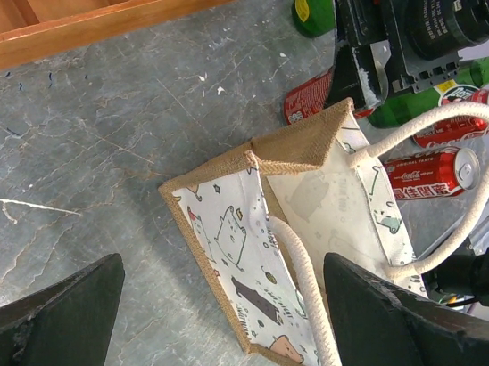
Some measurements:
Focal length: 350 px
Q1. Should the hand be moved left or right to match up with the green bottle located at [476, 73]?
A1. right

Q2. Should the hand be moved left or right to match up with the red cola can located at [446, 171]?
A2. right

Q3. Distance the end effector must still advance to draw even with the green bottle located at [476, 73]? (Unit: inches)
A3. approx. 11.7 inches

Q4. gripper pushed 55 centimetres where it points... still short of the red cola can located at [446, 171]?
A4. no

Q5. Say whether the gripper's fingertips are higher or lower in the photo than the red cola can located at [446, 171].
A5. lower

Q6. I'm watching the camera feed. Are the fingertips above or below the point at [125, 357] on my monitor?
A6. above

